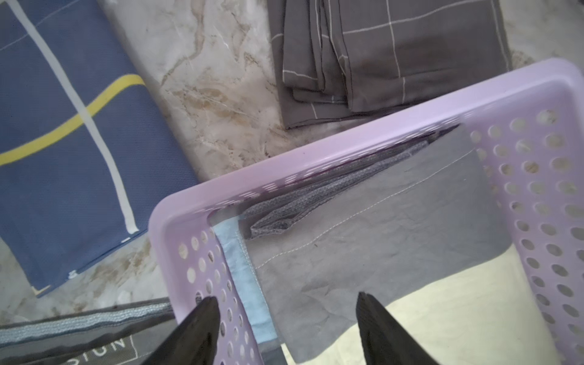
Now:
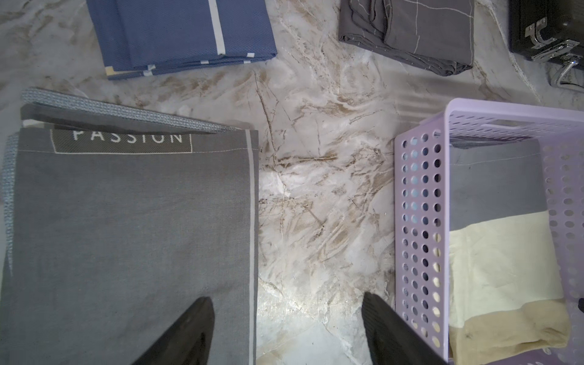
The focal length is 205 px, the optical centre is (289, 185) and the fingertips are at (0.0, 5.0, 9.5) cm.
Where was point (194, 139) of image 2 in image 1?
[137, 340]
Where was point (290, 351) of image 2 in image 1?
out of view
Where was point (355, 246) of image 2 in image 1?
out of view
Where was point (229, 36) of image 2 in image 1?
[138, 207]
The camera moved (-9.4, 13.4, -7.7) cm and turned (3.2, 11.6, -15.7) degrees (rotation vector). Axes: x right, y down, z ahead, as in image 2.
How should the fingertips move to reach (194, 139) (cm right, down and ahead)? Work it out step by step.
In image 1: (137, 340)
Lens distortion: small
Corrected for the turn = (137, 340) rotated by (-3.2, -11.6, 15.7) degrees = (-3, 331)
Disparity in x = -3 - 194 = -197 px
Pixels from centre = -3 - 289 = -292 px
Depth = (focal length * move right - pixels from centre * move ahead) / disparity = (205 * (-9.4) - (-292) * (-7.7)) / (-197) = (-1927 - 2248.4) / (-197) = -4175.4 / (-197) = 21.2 cm
Right of the camera ≈ -9.8 cm
Down from the camera ≈ -4.5 cm
Offset = (right, down, depth) - fingertips = (-9.8, -4.5, 21.2) - (0.0, 5.0, 9.5) = (-9.8, -9.5, 11.7) cm
Between the fingers? no
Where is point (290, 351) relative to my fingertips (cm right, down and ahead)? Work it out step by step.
In image 1: out of view, so can't triangulate
Depth by eye ≈ 24.5 cm
Right of the camera ≈ 0.2 cm
Down from the camera ≈ 18.6 cm
Offset = (right, down, depth) - fingertips = (0.2, 18.6, 24.5) - (0.0, 5.0, 9.5) = (0.2, 13.6, 15.0) cm
Between the fingers? no
